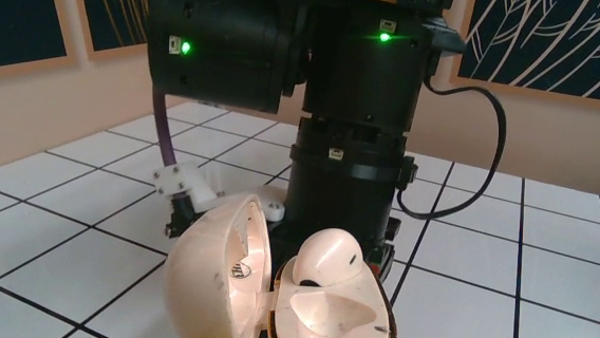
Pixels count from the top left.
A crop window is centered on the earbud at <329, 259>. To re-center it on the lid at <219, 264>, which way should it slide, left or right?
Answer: Left.
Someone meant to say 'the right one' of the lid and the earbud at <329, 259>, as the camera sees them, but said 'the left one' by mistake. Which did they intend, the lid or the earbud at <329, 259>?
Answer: The earbud.
